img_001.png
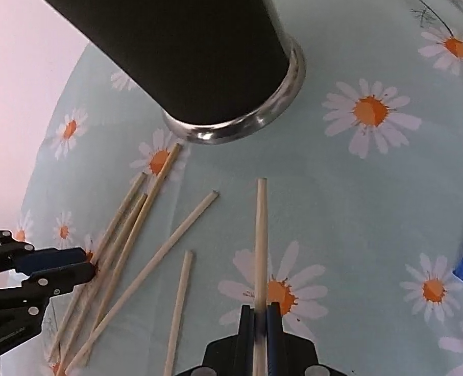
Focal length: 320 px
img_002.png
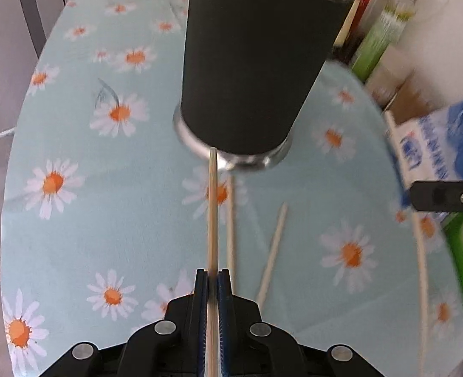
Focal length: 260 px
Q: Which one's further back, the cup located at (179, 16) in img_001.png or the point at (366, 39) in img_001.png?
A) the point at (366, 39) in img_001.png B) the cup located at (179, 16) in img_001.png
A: A
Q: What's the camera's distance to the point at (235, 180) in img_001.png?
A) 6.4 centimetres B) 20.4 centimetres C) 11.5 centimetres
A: B
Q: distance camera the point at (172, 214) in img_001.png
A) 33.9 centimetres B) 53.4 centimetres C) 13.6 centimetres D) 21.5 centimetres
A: D
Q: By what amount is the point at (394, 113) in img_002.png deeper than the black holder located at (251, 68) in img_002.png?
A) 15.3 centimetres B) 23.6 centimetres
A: A
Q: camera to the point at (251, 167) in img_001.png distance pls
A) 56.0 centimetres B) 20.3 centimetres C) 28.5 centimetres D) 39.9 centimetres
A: B
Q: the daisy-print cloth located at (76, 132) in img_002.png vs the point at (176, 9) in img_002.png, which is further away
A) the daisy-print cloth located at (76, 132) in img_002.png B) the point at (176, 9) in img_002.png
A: B
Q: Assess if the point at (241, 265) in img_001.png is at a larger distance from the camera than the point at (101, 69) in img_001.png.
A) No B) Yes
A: A
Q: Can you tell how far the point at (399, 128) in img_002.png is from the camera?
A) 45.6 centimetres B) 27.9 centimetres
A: B
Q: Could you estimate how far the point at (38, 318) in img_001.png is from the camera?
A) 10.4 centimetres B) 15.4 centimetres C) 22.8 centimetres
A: B
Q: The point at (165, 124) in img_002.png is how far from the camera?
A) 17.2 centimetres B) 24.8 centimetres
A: B
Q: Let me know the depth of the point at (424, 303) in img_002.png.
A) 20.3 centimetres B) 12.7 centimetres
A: A
